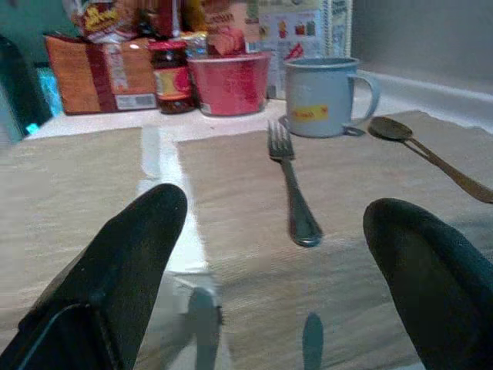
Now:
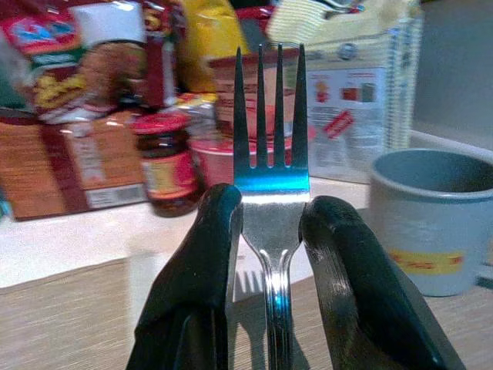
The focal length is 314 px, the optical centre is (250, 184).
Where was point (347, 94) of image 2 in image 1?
[298, 30]
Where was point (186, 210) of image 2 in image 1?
[182, 110]
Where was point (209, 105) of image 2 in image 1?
[203, 38]
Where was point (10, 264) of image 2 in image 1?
[68, 129]
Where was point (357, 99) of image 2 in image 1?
[304, 33]
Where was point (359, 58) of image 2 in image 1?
[304, 3]
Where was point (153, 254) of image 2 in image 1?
[158, 127]
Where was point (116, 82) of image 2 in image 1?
[139, 15]
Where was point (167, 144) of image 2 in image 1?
[171, 58]
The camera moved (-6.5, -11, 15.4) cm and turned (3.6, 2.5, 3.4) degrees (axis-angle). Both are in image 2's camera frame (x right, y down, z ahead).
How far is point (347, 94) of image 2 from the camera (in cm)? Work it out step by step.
In image 1: (298, 30)
Lens distortion: small
With the camera's turn undone = (298, 30) rotated by (-3.6, -2.5, -3.4) degrees = (275, 52)
Parallax in x = 275 - 347 = -72 px
Pixels from centre = 275 - 250 = 25 px
Depth = (focal length * move right - pixels from centre * move ahead) / parallax = (314 * (-6.5) - 25 * 15.4) / (-72) = (-2041 - 385) / (-72) = -2426 / (-72) = 33.7 cm
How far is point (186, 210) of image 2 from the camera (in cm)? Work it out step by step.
In image 1: (182, 110)
Lens distortion: small
With the camera's turn undone = (182, 110) rotated by (-3.6, -2.5, -3.4) degrees = (165, 134)
Parallax in y = 134 - 210 = -76 px
Pixels from centre = 134 - 184 = -50 px
Depth = (focal length * move down - pixels from centre * move ahead) / parallax = (314 * (-11) - (-50) * 15.4) / (-76) = (-3454 - (-770)) / (-76) = -2684 / (-76) = 35.3 cm
